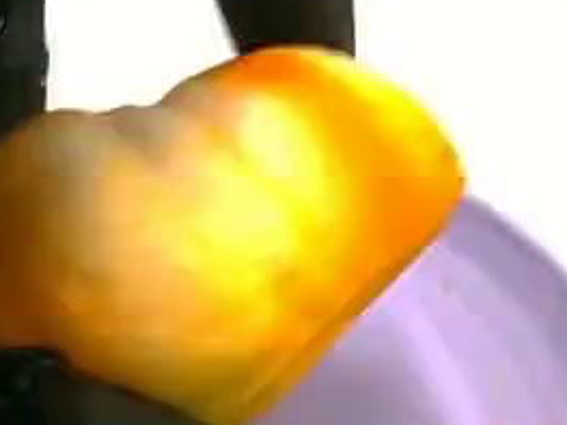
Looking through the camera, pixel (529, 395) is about 0.22m away.
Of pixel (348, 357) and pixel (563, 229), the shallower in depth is pixel (348, 357).
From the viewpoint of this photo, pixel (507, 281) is 0.24m away.
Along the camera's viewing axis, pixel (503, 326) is 0.23m out.
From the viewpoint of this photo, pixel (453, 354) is 0.23m away.
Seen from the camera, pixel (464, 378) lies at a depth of 0.22m.
